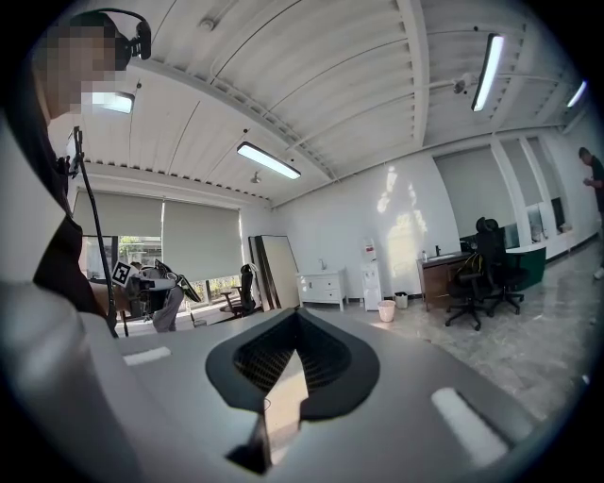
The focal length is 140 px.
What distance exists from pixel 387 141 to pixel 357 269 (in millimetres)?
2615

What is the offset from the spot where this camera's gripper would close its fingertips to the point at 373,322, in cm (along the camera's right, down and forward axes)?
(116.3, 123.9, 175.8)

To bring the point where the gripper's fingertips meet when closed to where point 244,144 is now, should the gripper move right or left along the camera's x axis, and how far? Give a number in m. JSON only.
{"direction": "left", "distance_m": 0.629}

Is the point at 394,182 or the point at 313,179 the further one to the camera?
the point at 313,179

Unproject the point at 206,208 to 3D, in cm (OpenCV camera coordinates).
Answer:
(-209.2, -69.6, 287.6)

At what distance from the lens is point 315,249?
11.419 ft

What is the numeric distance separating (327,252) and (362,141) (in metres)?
2.417

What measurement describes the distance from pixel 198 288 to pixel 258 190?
2629 mm

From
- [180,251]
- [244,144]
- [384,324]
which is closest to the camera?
[244,144]

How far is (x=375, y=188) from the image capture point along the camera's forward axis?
267.6cm

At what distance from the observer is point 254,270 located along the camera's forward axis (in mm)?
2537

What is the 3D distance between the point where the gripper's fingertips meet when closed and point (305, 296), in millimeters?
3213

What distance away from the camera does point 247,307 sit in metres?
2.267

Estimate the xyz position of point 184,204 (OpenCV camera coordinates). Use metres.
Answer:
(-2.381, -0.720, 2.475)

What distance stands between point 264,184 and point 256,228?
117.8 cm

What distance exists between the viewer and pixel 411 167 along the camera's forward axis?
7.265ft

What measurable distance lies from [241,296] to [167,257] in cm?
157.8

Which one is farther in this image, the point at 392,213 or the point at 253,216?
the point at 253,216

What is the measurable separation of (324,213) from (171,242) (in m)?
3.319

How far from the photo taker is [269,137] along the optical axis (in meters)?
1.617

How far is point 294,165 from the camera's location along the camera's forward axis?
8.668 feet

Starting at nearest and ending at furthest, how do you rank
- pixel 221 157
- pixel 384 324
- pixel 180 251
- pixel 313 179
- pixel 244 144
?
pixel 244 144
pixel 384 324
pixel 221 157
pixel 180 251
pixel 313 179

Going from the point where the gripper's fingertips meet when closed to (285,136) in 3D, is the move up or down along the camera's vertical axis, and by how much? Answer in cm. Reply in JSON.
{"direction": "up", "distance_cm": 152.7}

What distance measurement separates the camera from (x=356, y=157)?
254.6cm

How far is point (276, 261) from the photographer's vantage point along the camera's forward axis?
331.7 centimetres

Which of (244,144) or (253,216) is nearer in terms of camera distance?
(244,144)

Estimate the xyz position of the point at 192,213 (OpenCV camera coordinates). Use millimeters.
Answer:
(-2239, -531, 2608)
